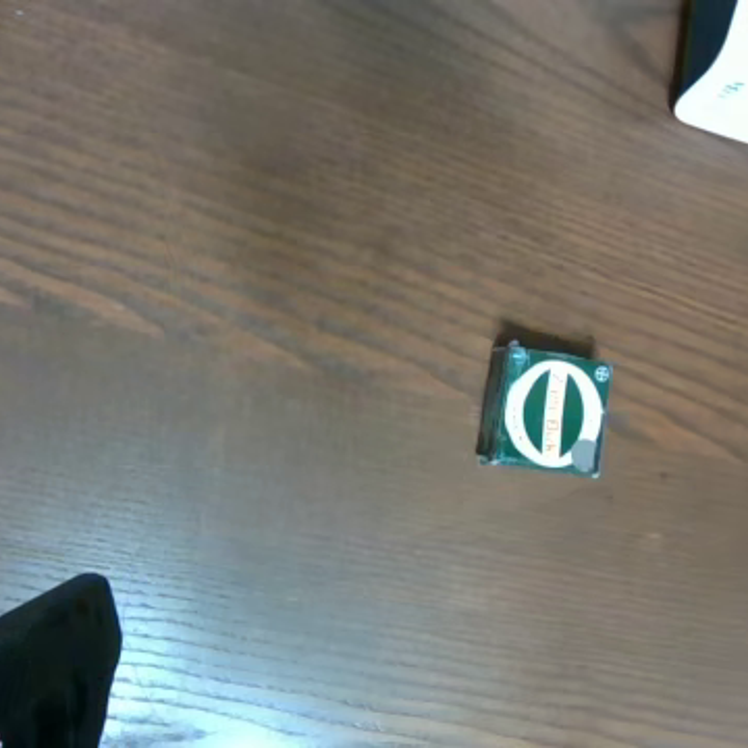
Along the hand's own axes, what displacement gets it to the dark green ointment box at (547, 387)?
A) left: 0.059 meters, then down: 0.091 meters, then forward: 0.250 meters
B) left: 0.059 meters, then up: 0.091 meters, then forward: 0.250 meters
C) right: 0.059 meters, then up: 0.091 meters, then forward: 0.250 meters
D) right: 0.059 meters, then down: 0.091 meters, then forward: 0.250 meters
D

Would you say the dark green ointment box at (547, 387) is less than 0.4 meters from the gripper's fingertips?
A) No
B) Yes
B

